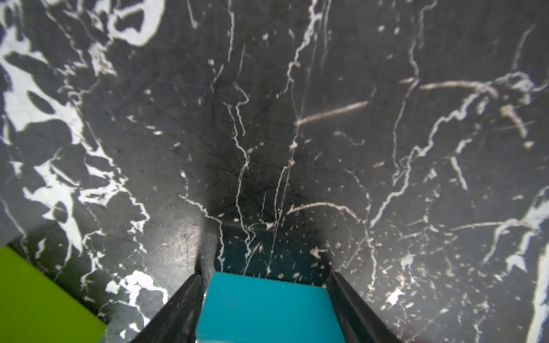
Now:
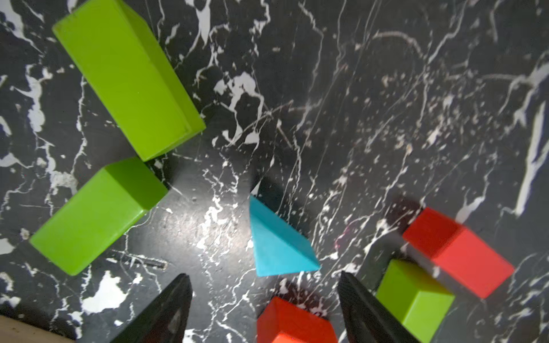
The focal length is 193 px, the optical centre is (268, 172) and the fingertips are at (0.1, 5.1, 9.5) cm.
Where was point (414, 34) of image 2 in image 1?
[344, 202]
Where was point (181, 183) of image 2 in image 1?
out of view
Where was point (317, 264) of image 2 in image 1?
out of view
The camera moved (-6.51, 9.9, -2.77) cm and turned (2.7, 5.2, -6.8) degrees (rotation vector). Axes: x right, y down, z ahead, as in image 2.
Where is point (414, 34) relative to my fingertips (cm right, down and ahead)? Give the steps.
In image 1: (344, 202)
Lens distortion: small
Without the rotation = (344, 202) rotated by (-2.7, -5.2, 6.8) degrees = (321, 218)
Parallax in y = 218 - 34 = 184 px
Pixels from centre = 218 - 172 = 46 px
Depth = (focal length * move down - pixels from centre * move ahead) / parallax = (193 * 9.9 - 46 * (-2.77)) / 184 = (1910.7 - (-127.42)) / 184 = 2038.12 / 184 = 11.1 cm
Right of the camera ~ 8.5 cm
Down from the camera ~ -7.5 cm
Offset = (right, down, depth) - fingertips = (8.5, -7.5, 11.1) - (0.1, 5.1, 9.5) = (8.4, -12.6, 1.6) cm
Is that point where the fingertips would close? no
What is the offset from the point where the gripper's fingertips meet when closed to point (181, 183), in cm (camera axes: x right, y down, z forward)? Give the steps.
In image 1: out of view, so can't triangulate
Depth ~ 13.1 cm
Right of the camera = (x - centre x) * depth / focal length = (181 - 268) * 13.1 / 193 = -5.9 cm
Down from the camera = (y - centre y) * depth / focal length = (183 - 172) * 13.1 / 193 = 0.7 cm
Offset = (right, down, depth) - fingertips = (-5.9, 0.7, 13.1) - (0.1, 5.1, 9.5) = (-6.0, -4.4, 3.6) cm
Is that point where the fingertips would close? no
